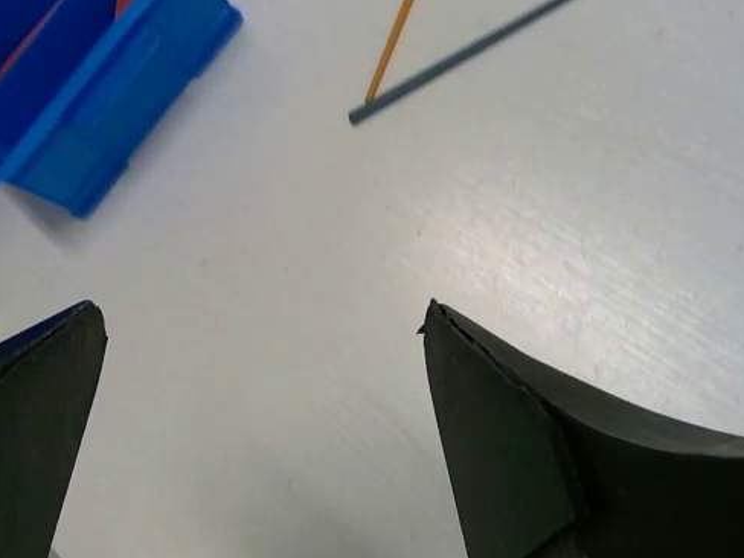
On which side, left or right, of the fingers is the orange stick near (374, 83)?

right

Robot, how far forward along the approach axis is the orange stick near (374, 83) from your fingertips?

23.8 cm

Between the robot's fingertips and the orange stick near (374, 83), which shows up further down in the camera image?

the robot's fingertips

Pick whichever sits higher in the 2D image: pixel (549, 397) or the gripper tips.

the gripper tips

